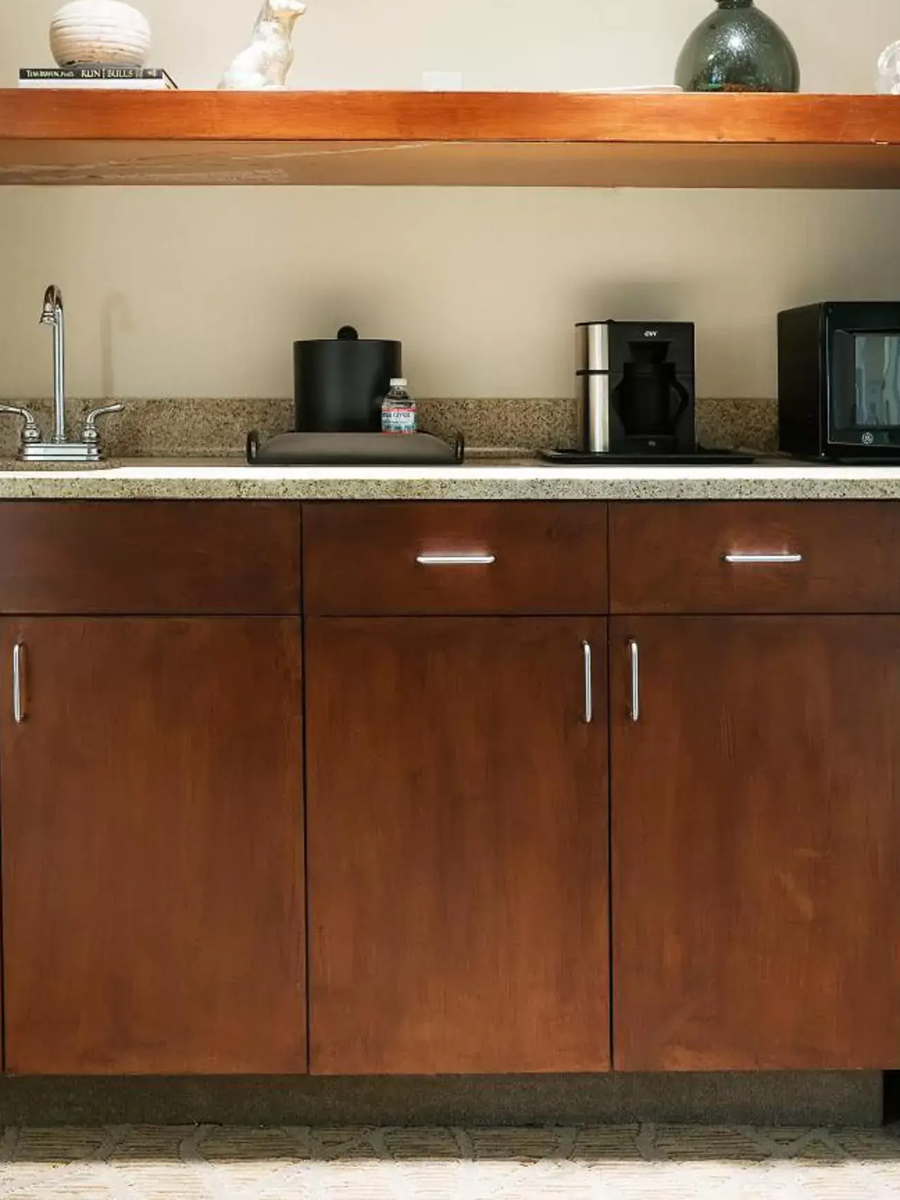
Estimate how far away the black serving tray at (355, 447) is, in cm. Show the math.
Edges: (246, 447), (463, 447)
Actual size ≈ 35.5 cm
Apparent size = 463 − 246 = 217 px
Focal length ≈ 1550 px
Depth = focal length × actual size / apparent size = 1550 × 35.5 / 217 = 253.6 cm
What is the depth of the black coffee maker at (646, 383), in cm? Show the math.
Edges: (545, 457), (748, 457)
Actual size ≈ 34.5 cm
Apparent size = 748 − 545 = 203 px
Depth = focal length × actual size / apparent size = 1550 × 34.5 / 203 = 263.4 cm
